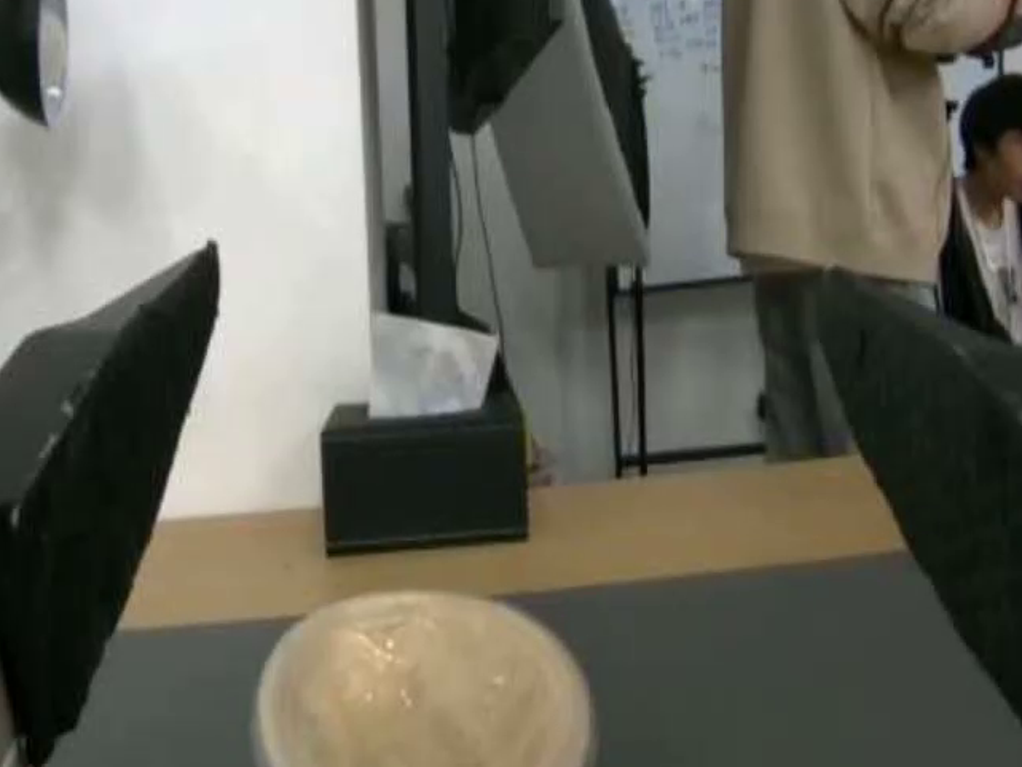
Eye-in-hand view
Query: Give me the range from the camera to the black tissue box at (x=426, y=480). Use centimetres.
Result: Roughly 74.5 centimetres.
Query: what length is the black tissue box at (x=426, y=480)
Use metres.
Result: Roughly 0.194 metres.
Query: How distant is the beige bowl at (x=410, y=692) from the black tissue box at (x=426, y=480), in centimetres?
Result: Estimated: 31.4 centimetres.
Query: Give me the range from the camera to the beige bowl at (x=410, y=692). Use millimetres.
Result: 433 millimetres from the camera.
